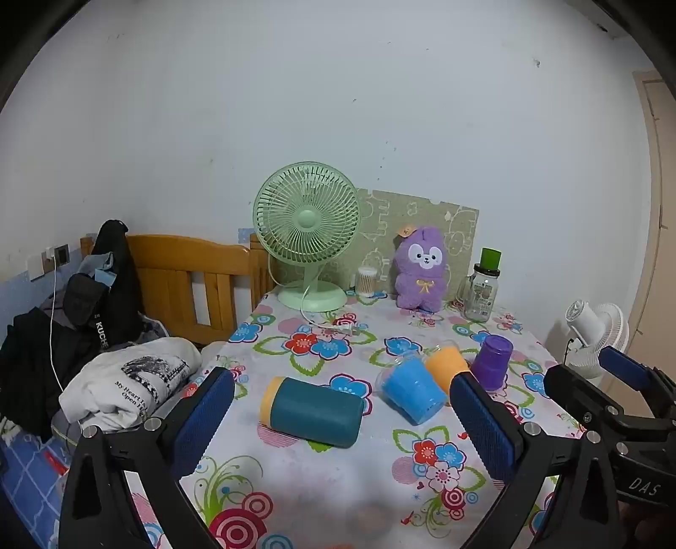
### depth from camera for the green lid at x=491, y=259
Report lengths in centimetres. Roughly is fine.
56 centimetres

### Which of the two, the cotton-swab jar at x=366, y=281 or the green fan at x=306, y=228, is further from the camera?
the cotton-swab jar

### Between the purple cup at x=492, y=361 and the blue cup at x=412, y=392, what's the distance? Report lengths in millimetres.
156 millimetres

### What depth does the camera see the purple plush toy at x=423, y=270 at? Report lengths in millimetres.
623 millimetres

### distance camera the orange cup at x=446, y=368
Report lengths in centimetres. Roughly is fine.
34 centimetres

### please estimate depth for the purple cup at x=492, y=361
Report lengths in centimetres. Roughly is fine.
35 centimetres

